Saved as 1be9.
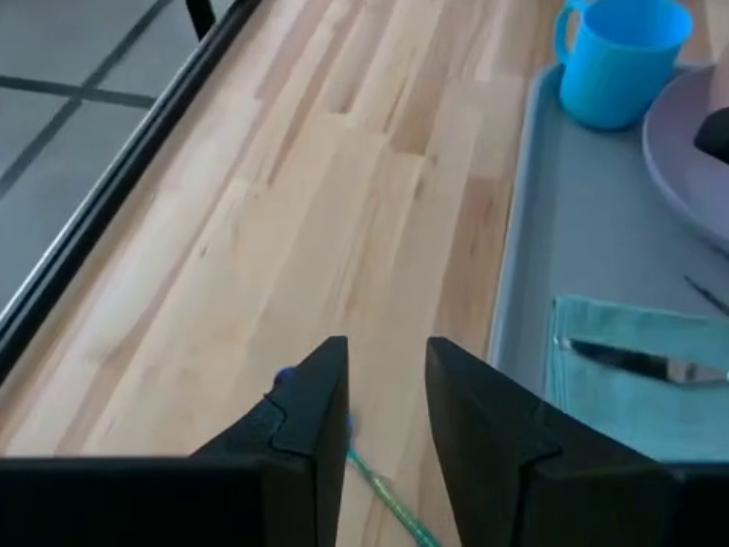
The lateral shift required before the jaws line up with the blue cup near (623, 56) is 21.2 cm to the right.
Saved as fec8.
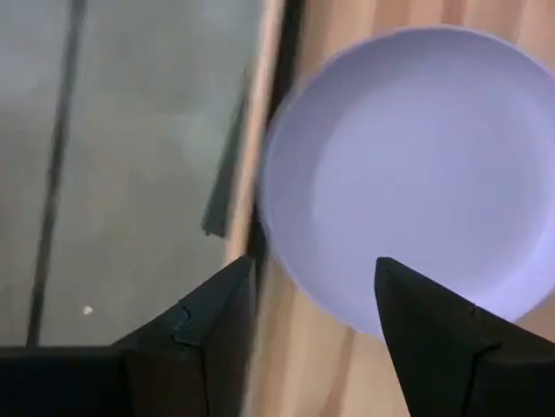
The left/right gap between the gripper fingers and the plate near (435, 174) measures 11.6 cm to the right.
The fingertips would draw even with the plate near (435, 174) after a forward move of 21.7 cm.
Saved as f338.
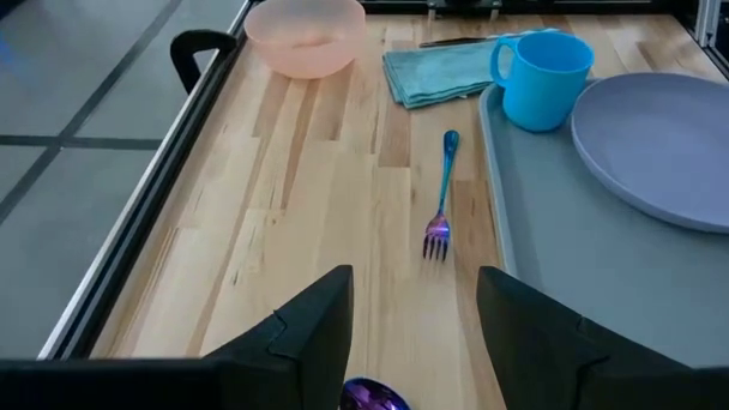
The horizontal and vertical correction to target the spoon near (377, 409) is 1.7 cm to the left and 17.0 cm down.
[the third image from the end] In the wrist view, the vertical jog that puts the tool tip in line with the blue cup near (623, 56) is 8.9 cm up.
